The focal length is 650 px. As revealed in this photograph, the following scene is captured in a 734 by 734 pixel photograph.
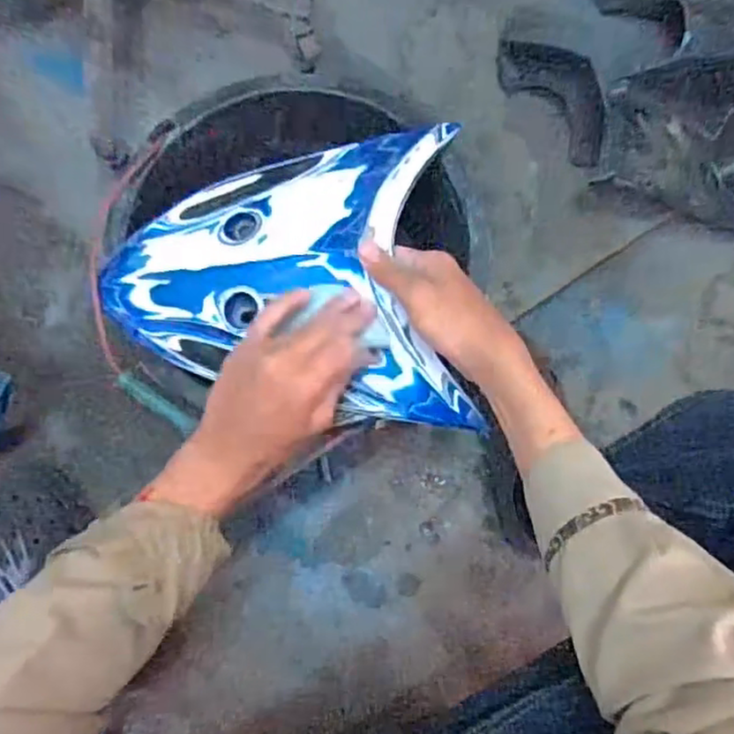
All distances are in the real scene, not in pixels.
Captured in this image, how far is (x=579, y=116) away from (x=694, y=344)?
33.3 centimetres

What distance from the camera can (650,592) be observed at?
33.4cm

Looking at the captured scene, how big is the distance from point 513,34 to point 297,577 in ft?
2.553

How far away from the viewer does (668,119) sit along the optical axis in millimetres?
838

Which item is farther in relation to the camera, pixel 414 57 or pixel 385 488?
pixel 414 57

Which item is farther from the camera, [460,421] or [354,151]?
[354,151]

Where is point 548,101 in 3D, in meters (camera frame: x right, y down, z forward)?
(0.241, -0.346, 0.895)

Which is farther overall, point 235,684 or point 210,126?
point 235,684

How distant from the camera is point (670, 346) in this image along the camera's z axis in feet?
2.810

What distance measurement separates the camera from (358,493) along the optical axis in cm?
79.8

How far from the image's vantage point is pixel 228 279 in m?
0.543

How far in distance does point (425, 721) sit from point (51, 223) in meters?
0.804

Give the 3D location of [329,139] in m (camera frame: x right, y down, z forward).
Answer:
(-0.033, -0.203, 0.620)

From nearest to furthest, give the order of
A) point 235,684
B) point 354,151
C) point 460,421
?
point 460,421 < point 354,151 < point 235,684

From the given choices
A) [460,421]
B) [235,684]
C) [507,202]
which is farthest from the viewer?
[507,202]

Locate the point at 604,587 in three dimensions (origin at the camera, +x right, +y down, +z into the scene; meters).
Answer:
(0.134, 0.124, 0.351)

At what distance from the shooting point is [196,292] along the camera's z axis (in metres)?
0.549

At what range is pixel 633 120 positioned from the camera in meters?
0.850

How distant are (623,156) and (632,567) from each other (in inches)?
25.71

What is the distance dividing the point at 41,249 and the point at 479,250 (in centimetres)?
57.5

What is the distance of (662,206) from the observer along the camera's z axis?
859 mm

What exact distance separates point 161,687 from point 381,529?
0.303 m

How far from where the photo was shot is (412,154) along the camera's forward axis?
22.74 inches
